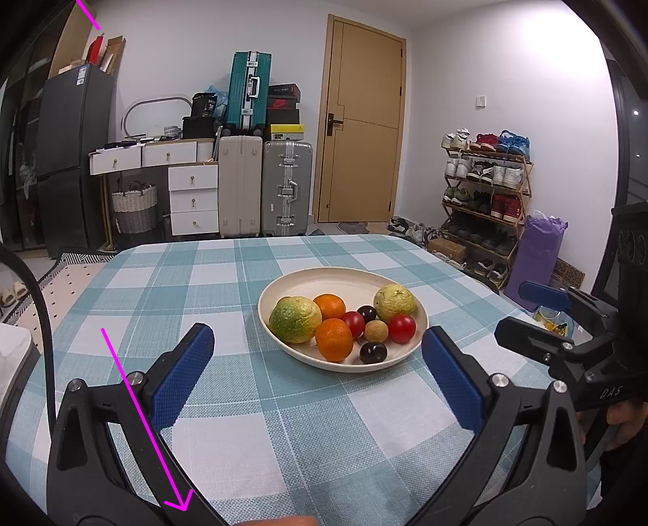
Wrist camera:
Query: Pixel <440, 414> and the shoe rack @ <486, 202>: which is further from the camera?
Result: shoe rack @ <486, 202>
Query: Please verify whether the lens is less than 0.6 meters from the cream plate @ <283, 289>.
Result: yes
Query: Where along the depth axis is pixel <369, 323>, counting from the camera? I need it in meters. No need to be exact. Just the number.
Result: 0.25
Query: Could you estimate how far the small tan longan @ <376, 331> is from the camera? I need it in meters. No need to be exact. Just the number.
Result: 0.25
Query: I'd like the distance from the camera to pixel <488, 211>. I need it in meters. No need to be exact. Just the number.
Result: 1.53
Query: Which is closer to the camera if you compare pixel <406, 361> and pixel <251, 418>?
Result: pixel <251, 418>
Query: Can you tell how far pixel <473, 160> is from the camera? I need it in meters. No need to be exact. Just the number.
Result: 1.68
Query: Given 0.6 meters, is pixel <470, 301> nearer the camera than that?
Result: yes
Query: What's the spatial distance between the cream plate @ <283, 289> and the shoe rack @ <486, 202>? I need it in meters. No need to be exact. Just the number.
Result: 1.93
